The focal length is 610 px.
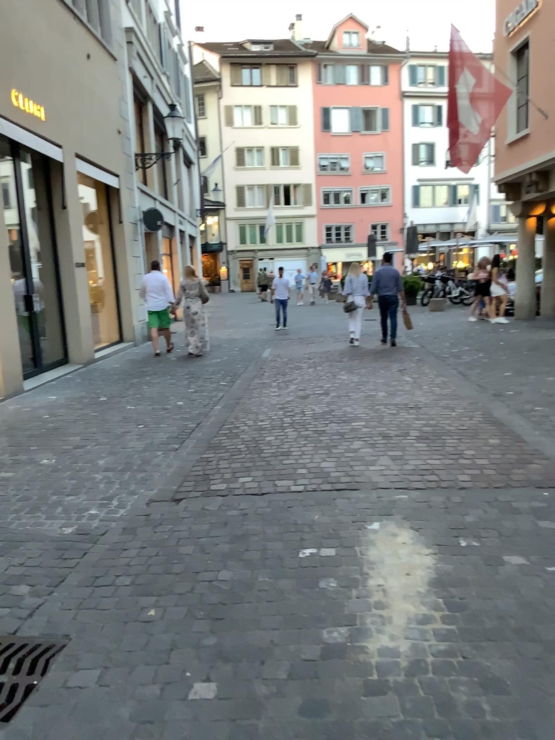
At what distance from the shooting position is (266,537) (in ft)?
10.5

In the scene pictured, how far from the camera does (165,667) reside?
7.18 ft

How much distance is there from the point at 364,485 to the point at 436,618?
1.56 metres

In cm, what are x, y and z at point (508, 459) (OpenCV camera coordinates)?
(160, 67, 423)

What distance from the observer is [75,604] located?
2.68 m

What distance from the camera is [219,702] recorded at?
6.49ft

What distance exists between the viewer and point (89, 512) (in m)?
3.70

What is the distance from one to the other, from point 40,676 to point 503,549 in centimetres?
206

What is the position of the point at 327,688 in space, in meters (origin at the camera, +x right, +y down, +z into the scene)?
(0.16, 1.06, 2.00)

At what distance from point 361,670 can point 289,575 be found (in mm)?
741

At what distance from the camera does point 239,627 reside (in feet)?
7.84

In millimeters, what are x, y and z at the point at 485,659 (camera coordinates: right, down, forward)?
(715, 1015, 2098)

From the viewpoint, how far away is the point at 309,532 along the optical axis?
323 centimetres

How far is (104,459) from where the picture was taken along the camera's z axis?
4.72m

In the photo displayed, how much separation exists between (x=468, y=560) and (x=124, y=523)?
1889 mm

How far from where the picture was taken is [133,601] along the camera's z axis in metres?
2.66
